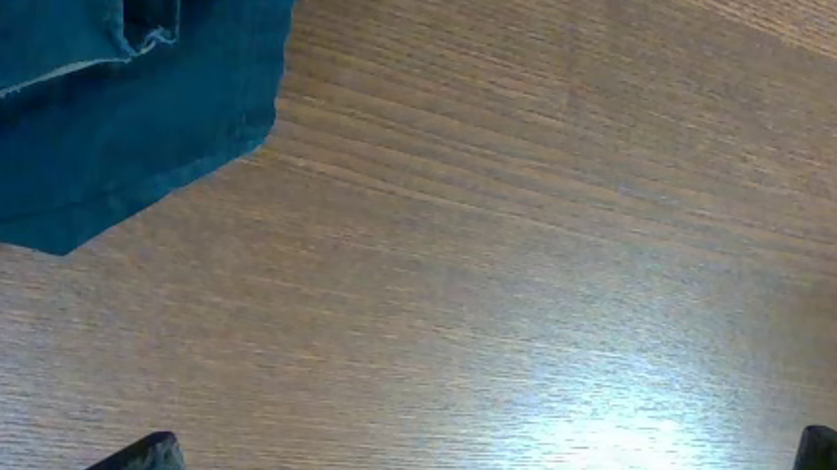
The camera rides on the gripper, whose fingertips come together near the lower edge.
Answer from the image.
Lateral shift needed to align the end effector with the dark blue garment at (72, 51)?
Answer: Left 8.3 centimetres.
Could you estimate how far the dark blue garment at (72, 51) is from the camera?
Answer: 12.3 centimetres.
In the wrist cam view, is the dark blue garment at (72, 51) up or down from where the gripper points, and by how much?
Answer: Up 5.2 centimetres.
